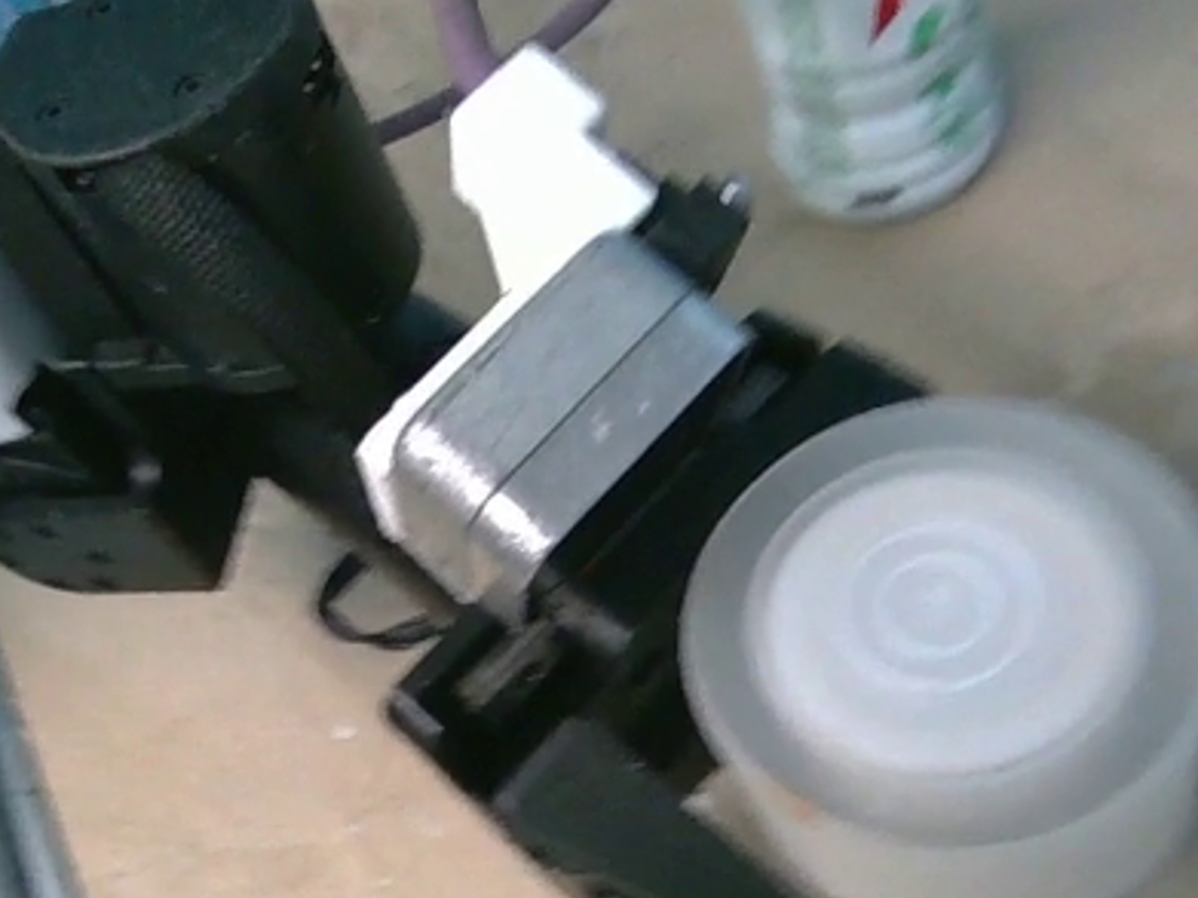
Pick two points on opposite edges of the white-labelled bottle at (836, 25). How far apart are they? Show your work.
Actual size ≈ 5.9 cm
Opposite edges: (753, 39), (980, 3)
Apparent size = √((980 - 753)² + (39 - 3)²) = 230 px
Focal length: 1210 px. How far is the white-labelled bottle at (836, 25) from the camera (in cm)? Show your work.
Depth = focal length × actual size / apparent size = 1210 × 5.9 / 230 = 31.0 cm
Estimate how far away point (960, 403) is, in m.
0.142
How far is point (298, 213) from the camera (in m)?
0.202
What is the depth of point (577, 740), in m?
0.182
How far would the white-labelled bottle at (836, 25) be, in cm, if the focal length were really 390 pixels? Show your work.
Depth = focal length × actual size / apparent size = 390 × 5.9 / 230 = 10.0 cm
